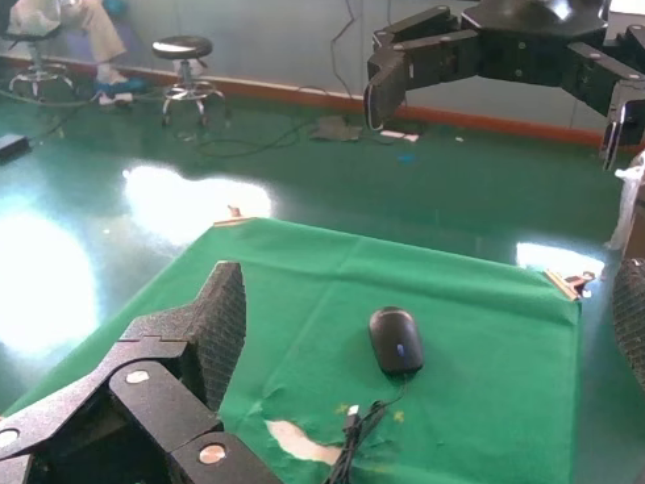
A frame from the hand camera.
Estimate depth: the mouse.
671 mm
What's the end-to-end length of the mouse?
86 mm
Planning a pinch grasp: is the mouse narrower than the 43 mm finger gap?
no
